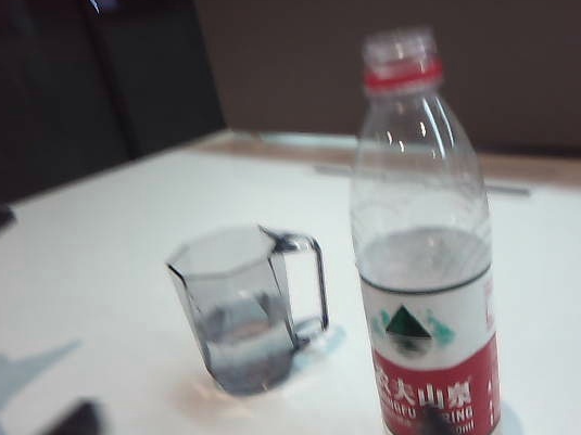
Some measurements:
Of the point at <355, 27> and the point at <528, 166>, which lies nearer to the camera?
point at <528, 166>

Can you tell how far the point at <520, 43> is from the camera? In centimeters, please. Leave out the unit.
63.3

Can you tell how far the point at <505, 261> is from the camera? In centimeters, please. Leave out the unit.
45.7

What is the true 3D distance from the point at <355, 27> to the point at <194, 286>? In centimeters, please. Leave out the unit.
62.0

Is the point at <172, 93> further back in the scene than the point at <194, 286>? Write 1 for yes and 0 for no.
1

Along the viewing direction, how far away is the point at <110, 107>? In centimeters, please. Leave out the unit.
307.4

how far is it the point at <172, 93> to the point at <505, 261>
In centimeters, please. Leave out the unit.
308.8

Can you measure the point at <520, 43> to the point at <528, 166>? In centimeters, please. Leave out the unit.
16.2

